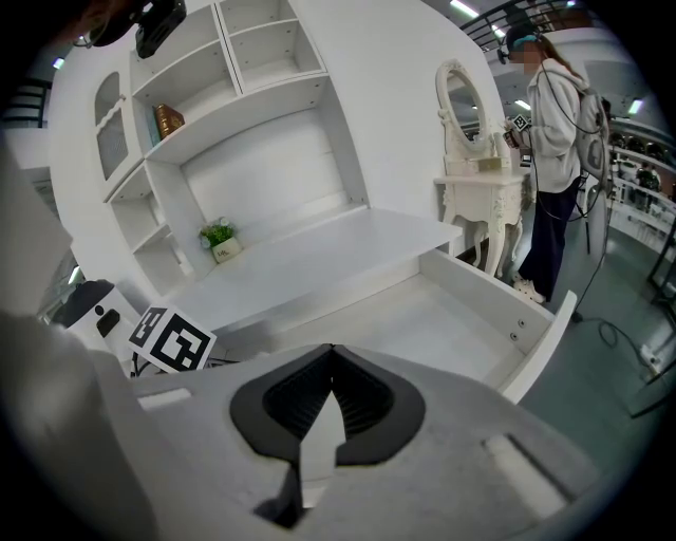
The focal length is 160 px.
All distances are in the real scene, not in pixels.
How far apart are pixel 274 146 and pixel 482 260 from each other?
1819 millimetres

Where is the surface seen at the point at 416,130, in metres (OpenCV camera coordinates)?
(0.459, -0.790, 0.694)

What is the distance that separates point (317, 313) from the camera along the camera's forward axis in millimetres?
347

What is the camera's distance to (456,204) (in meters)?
0.801

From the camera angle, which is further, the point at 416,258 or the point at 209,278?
the point at 209,278

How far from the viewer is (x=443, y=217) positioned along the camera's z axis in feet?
3.248

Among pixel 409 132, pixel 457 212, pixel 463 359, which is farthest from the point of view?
pixel 457 212

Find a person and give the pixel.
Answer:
(561,147)

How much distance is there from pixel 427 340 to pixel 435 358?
0.112 ft

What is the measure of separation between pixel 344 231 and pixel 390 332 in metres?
0.273

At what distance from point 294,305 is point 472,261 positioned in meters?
1.660

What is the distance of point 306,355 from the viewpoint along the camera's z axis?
87mm

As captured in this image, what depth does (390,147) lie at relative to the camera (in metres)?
0.711

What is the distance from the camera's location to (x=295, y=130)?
1.891 feet

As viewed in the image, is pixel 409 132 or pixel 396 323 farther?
pixel 409 132

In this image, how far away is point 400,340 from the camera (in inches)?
9.75

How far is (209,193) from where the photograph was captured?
58.3 cm

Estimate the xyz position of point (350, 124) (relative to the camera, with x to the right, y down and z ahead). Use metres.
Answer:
(0.045, -0.481, 0.429)
